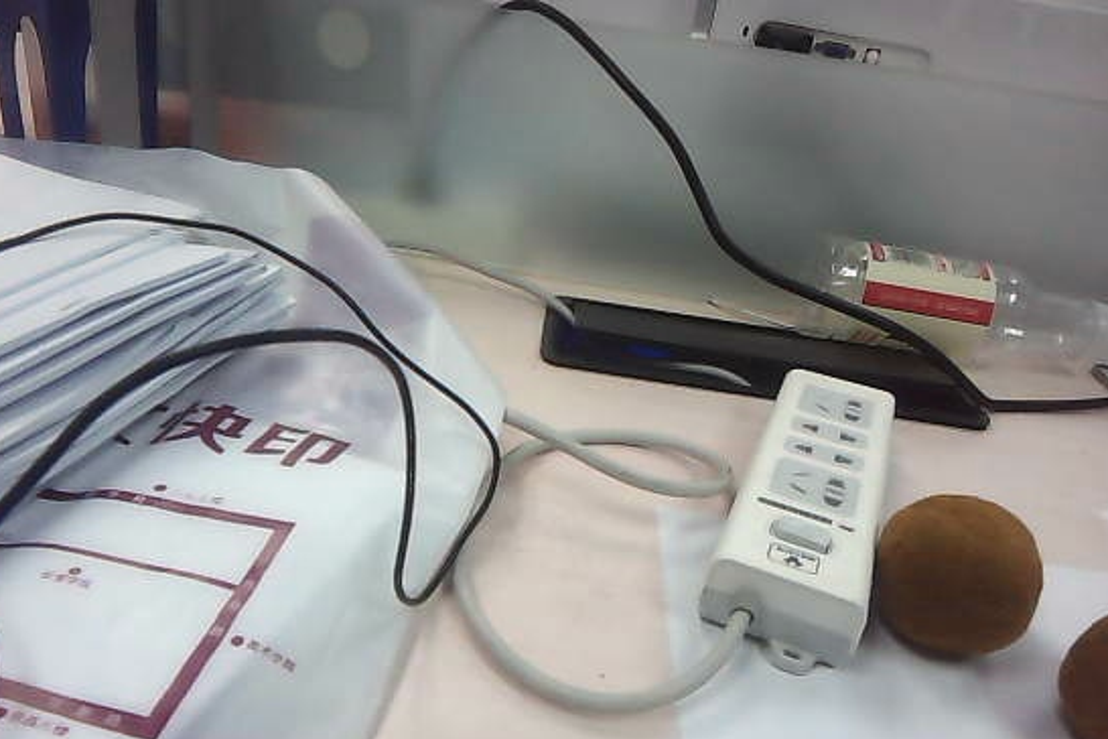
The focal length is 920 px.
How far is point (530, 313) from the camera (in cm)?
60.1
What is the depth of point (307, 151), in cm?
63.5
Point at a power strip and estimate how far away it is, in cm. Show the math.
Position in the image: (804, 512)
Edges: (740, 492), (877, 535)
Apparent size = sqrt((877 - 740)**2 + (535 - 492)**2) = 144 px
Real size ~ 5.4 cm
Depth = focal length * real size / apparent size = 920 * 5.4 / 144 = 34.5 cm
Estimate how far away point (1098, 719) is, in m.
0.309
